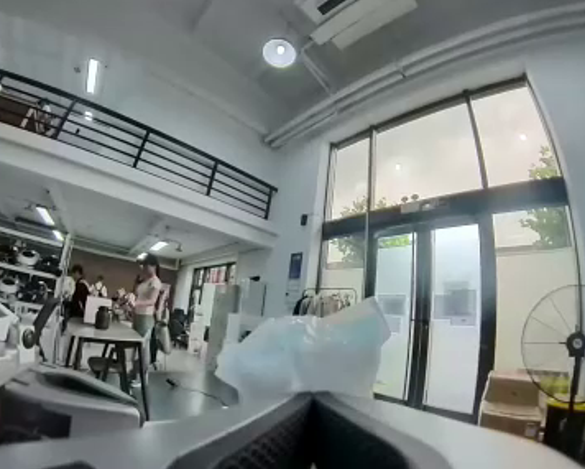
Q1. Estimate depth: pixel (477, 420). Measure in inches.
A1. roughly 72 in

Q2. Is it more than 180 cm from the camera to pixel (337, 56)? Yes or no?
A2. yes

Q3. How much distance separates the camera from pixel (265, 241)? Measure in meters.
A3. roughly 4.75 m

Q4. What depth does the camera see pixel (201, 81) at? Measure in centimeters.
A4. roughly 454 cm

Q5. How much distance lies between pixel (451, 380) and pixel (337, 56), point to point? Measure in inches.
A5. roughly 216 in

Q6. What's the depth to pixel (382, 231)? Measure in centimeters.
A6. roughly 353 cm

